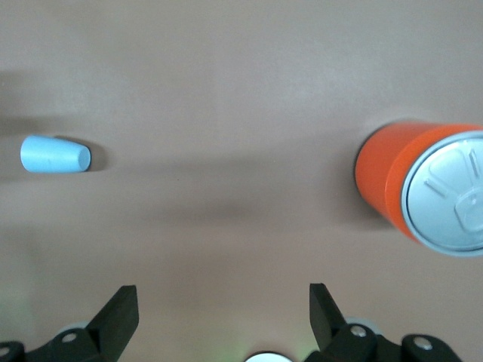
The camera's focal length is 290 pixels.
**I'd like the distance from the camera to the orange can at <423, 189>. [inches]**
14.8 inches from the camera.

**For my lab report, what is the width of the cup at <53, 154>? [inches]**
It measures about 2.8 inches.

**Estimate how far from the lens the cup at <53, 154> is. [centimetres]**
It's 56.4 centimetres away.

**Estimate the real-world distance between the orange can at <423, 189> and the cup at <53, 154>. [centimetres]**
It's about 63.4 centimetres.

